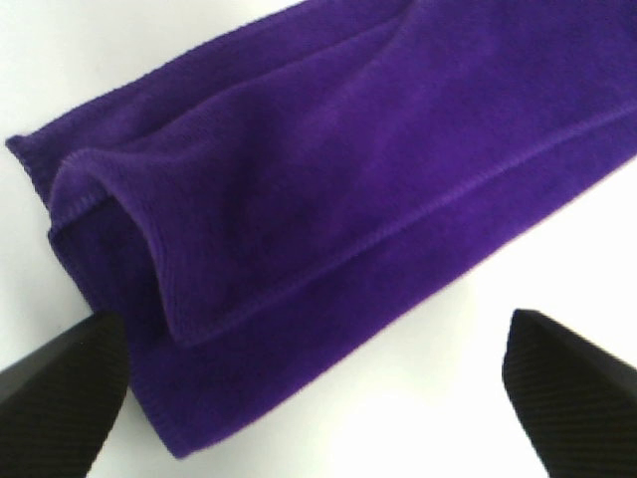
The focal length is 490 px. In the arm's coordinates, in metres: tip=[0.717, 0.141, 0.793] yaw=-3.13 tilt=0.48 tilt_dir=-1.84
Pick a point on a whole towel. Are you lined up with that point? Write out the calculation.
Whole towel: at (271, 194)
Going straight down, the gripper lands at: (294, 324)
Error right in the picture ≈ -0.010 m
Error up in the picture ≈ 0.043 m
Picture right, in the arm's axes = (cos(yaw), sin(yaw)) = (cos(-3.13), sin(-3.13)) = (-1.000, -0.012)
Picture up, in the arm's axes = (-sin(yaw), cos(yaw)) = (0.012, -1.000)
Move = error right * picture right + error up * picture up = -0.010 * (-1.000, -0.012) + 0.043 * (0.012, -1.000) = (0.011, -0.043) m
Target = tip + move = (0.717, 0.141) + (0.011, -0.043) = (0.728, 0.098) m
Length of the move = sqrt(0.011^2 + (-0.043)^2) = 0.044 m
Lined up (within 0.02 m)? 0.044 >= 0.02, so no
